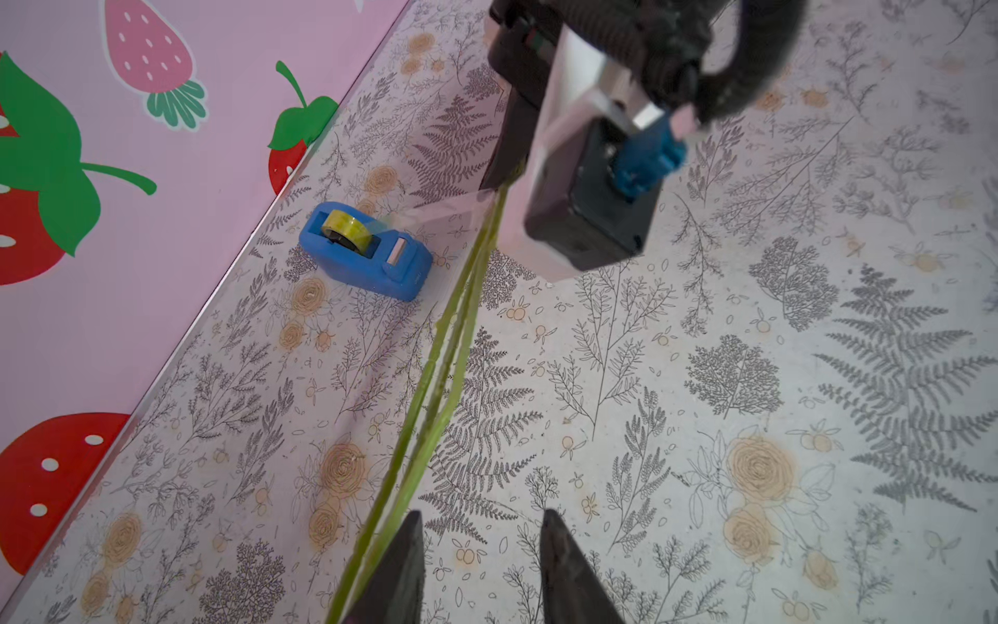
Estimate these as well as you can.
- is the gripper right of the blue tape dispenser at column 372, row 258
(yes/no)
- Yes.
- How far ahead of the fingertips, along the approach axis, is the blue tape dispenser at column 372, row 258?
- 23.8 centimeters.
